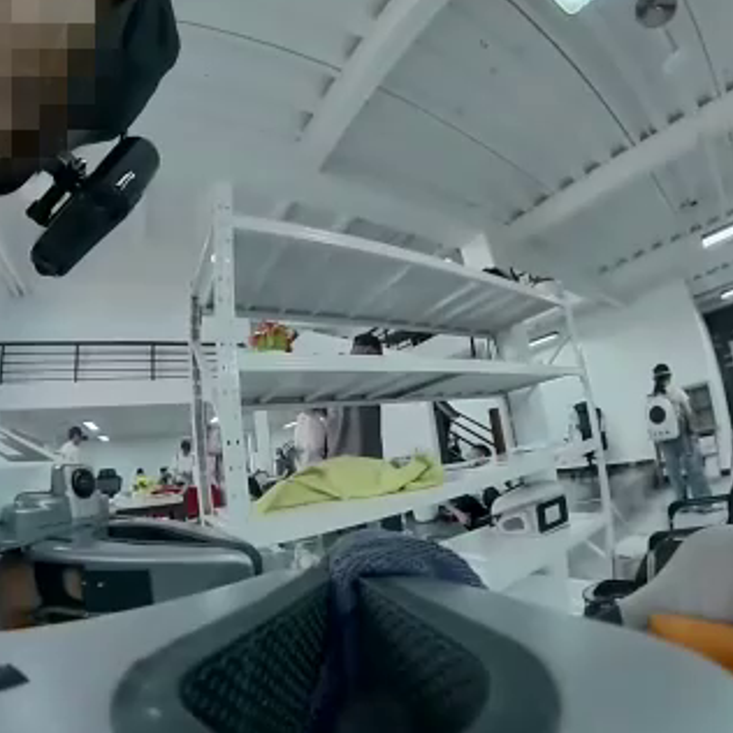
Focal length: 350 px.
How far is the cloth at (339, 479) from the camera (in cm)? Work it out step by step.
Actual span ~ 54.4 cm
Edge pixels: (269, 489), (439, 465)
Span in pixels = sqrt((439 - 269)**2 + (489 - 465)**2) = 172 px
Depth = focal length * actual span / span in pixels = 350 * 54.4 / 172 = 110.7 cm
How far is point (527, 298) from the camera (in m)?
1.744
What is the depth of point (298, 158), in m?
1.723
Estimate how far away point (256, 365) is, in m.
0.853
